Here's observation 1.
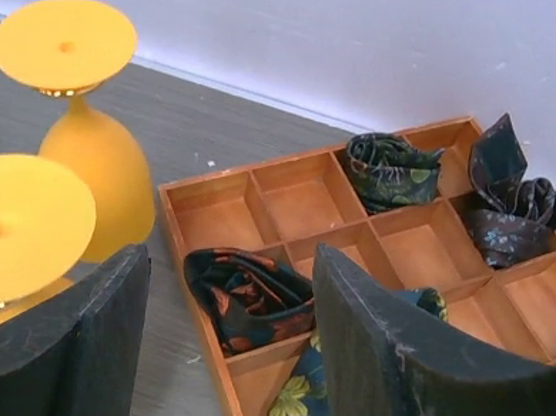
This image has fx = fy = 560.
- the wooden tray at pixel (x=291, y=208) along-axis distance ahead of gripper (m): 0.26
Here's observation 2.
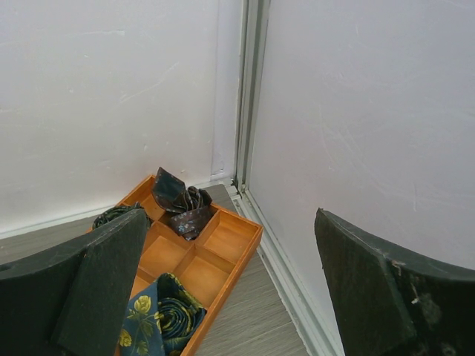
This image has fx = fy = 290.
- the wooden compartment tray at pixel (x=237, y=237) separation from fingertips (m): 0.41
